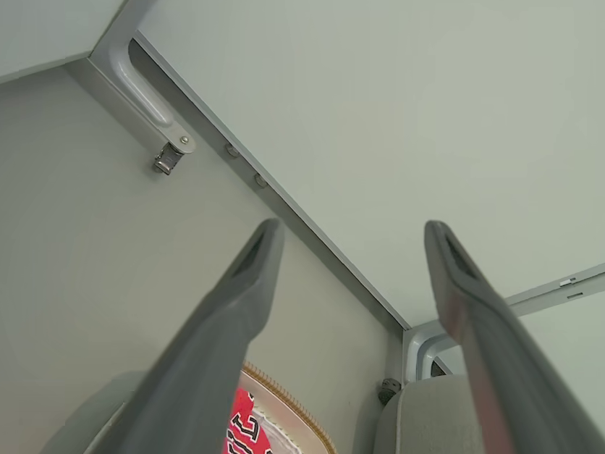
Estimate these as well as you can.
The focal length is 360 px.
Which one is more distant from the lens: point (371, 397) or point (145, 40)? That would be point (371, 397).
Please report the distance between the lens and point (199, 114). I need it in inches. Approximately 31 inches.
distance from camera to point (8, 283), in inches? The camera is 18 inches from point (8, 283).
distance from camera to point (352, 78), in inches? Depth: 24 inches.
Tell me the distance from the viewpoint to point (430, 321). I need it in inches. It's 36 inches away.
